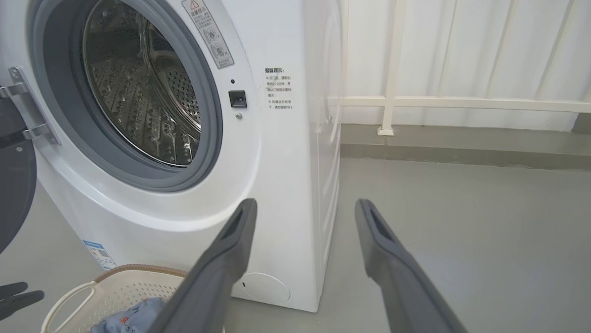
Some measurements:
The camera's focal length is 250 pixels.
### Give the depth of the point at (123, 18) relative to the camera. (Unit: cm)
50.7 centimetres.

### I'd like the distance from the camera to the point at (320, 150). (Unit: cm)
37.3 centimetres.

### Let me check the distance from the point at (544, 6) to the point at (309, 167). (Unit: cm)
113.6 centimetres.

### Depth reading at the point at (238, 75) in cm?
29.8 centimetres.

